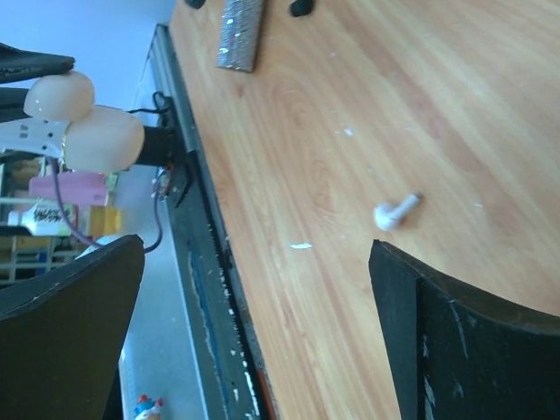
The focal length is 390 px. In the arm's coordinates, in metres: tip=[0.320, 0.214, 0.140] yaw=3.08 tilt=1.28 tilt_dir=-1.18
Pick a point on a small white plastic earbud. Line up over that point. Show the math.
Small white plastic earbud: at (388, 213)
Where the gripper would land: (448, 250)
Error right in the image ≈ -0.033 m
Error up in the image ≈ 0.024 m
Image right, in the arm's axes = (cos(yaw), sin(yaw)) = (cos(3.08), sin(3.08)) = (-0.998, 0.062)
Image up, in the arm's axes = (-sin(yaw), cos(yaw)) = (-0.062, -0.998)
Move = error right * image right + error up * image up = -0.033 * (-0.998, 0.062) + 0.024 * (-0.062, -0.998) = (0.031, -0.026) m
Goal = tip + move = (0.320, 0.214) + (0.031, -0.026) = (0.351, 0.188) m
Length of the move = sqrt(0.031^2 + (-0.026)^2) = 0.040 m
Lined up before moving (within 0.02 m)? 0.040 >= 0.02, so no
